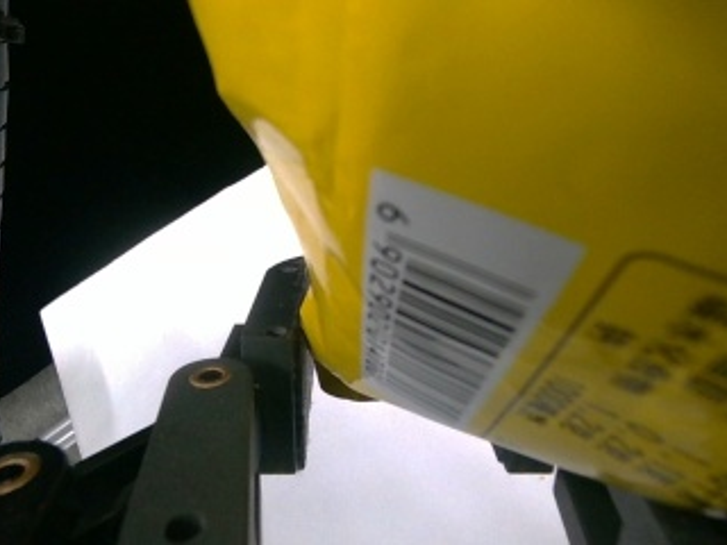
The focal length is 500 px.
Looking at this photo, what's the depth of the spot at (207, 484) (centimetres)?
6.8 centimeters, roughly.
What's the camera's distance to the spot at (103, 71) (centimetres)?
74.9 centimeters from the camera.
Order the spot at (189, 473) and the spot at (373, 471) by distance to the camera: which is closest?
the spot at (189, 473)
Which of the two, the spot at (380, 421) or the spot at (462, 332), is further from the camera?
The spot at (380, 421) is the more distant one.
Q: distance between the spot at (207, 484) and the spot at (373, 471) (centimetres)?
About 17.0 centimeters apart.
